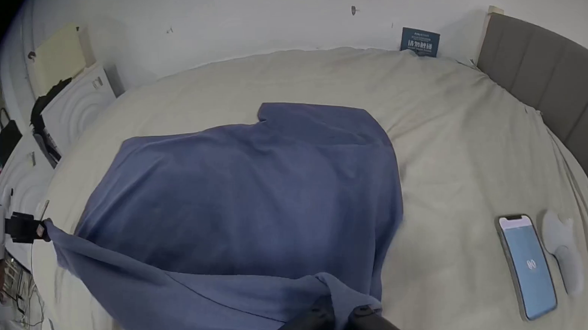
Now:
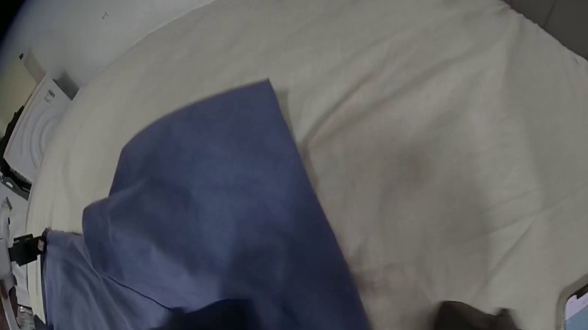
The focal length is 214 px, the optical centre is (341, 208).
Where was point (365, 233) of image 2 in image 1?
[398, 177]
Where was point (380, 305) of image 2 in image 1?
[407, 200]
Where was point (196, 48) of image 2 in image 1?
[284, 90]
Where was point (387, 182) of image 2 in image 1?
[405, 162]
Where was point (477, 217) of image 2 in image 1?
[442, 176]
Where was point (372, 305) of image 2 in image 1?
[404, 200]
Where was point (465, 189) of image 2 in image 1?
[436, 167]
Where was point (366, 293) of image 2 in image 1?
[401, 196]
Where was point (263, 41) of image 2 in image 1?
[335, 98]
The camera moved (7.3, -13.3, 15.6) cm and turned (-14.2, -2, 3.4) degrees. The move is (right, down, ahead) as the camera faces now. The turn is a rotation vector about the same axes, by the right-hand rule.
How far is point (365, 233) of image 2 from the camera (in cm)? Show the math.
Match in image 1: (398, 177)
Lens distortion: small
Corrected for the turn = (398, 177) rotated by (14.2, 2, -3.4) degrees = (407, 115)
Disparity in y = 115 - 233 = -118 px
Pixels from centre = 115 - 208 = -93 px
Depth = (focal length · move down - pixels from centre · move ahead) / disparity = (214 · (-13.3) - (-93) · 15.6) / (-118) = (-2846.2 - (-1450.8)) / (-118) = -1395.4 / (-118) = 11.8 cm
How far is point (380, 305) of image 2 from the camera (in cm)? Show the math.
Match in image 1: (407, 200)
Lens distortion: too large to triangulate
Depth by eye ≈ 10.3 cm
